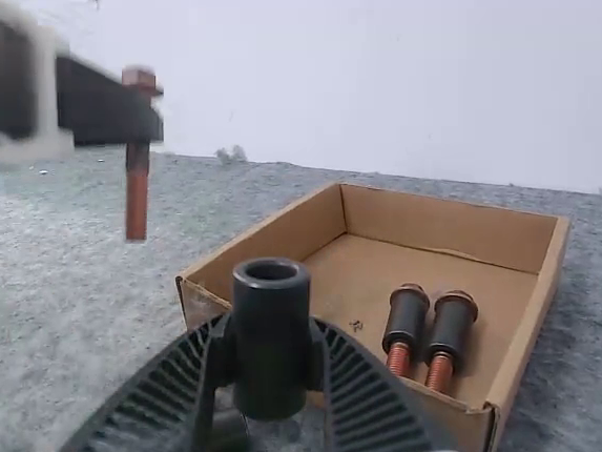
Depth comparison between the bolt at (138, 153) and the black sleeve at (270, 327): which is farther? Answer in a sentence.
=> Looking at the bolt at (138, 153) and the black sleeve at (270, 327), the one further back is the bolt.
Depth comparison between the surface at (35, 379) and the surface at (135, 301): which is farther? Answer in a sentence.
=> Looking at the surface at (35, 379) and the surface at (135, 301), the one further back is the surface at (135, 301).
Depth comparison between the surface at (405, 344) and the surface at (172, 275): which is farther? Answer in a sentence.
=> Looking at the surface at (405, 344) and the surface at (172, 275), the one further back is the surface at (172, 275).
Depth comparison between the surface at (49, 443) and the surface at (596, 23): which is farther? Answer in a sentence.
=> Looking at the surface at (49, 443) and the surface at (596, 23), the one further back is the surface at (596, 23).
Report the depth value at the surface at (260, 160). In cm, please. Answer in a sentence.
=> The depth of the surface at (260, 160) is 51.8 cm.
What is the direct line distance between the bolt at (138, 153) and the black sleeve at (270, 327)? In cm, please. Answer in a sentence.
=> The Euclidean distance from the bolt at (138, 153) to the black sleeve at (270, 327) measures 10.6 cm.
